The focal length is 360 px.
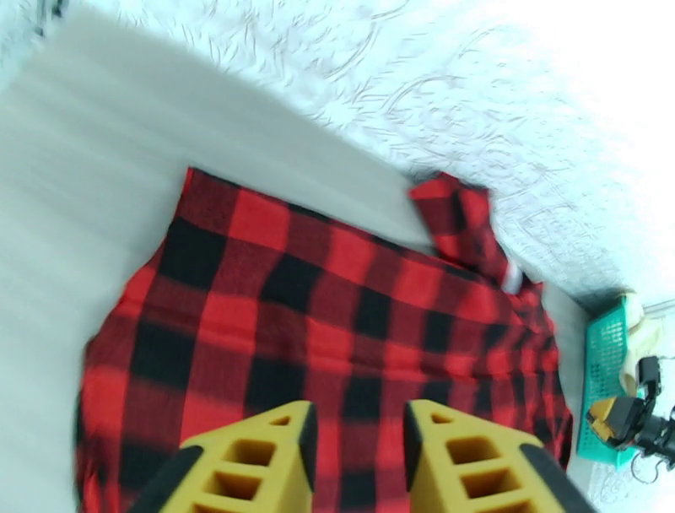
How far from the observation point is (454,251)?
1.196 feet

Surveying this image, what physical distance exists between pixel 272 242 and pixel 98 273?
128 mm

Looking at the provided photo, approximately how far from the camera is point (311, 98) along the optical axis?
0.980ft

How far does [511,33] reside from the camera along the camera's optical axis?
0.204 meters

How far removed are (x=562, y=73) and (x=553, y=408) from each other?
1.537ft

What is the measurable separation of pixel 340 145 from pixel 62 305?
27.7cm

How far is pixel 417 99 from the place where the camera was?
0.284m

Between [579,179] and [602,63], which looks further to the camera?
[579,179]

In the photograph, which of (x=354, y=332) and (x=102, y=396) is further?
(x=354, y=332)

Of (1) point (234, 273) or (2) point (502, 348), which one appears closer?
(1) point (234, 273)

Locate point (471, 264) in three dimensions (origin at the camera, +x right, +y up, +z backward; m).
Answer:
(0.132, -0.016, -0.369)

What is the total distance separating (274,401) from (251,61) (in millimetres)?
270

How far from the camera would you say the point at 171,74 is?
0.239 metres

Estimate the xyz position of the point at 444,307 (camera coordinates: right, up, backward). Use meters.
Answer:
(0.093, -0.057, -0.339)

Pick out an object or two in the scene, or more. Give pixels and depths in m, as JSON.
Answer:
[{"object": "shirt", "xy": [337, 338], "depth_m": 0.265}]

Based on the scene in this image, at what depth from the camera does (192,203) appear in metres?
0.225

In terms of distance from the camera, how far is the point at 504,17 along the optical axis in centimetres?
19.3

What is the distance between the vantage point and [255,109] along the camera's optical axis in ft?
0.930
